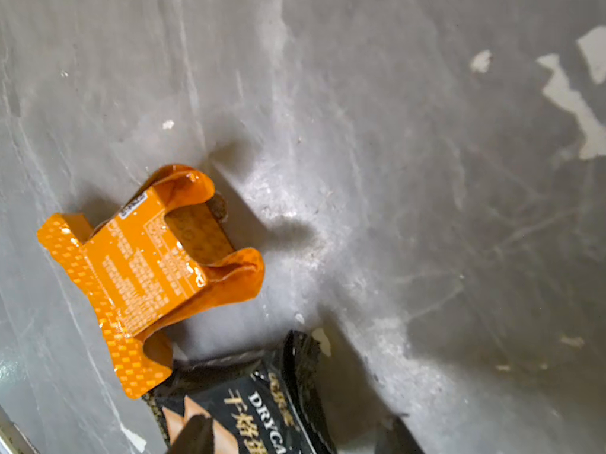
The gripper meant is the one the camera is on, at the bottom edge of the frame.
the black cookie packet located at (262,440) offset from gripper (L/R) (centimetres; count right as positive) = -0.6
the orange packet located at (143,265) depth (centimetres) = 12.1
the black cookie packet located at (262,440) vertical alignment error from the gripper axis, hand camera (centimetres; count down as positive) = +2.4
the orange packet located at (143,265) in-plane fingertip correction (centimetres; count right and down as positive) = -4.3, -1.9
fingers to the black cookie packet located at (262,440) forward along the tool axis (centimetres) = 1.6
